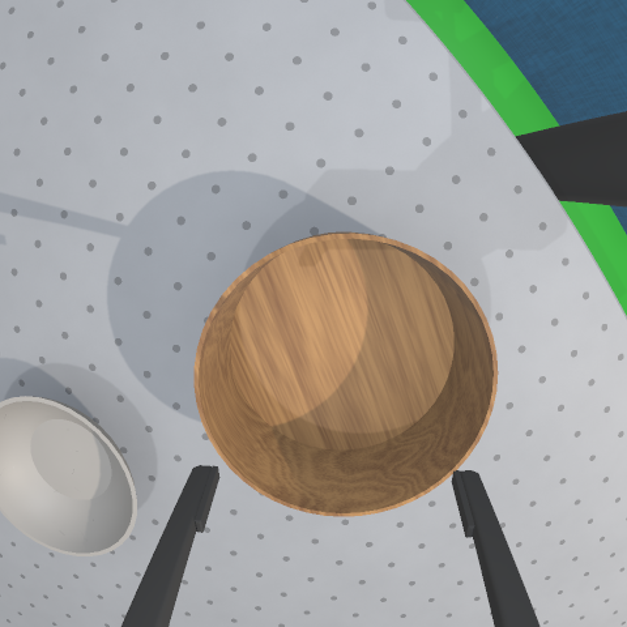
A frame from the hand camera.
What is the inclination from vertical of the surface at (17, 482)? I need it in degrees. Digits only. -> 43
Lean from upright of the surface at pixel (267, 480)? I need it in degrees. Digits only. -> 4
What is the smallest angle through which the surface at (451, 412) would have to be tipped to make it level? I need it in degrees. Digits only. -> 86
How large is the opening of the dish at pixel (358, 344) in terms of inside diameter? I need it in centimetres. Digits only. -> 14
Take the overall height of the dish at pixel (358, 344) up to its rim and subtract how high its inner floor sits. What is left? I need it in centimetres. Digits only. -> 6
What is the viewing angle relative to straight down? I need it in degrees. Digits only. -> 14
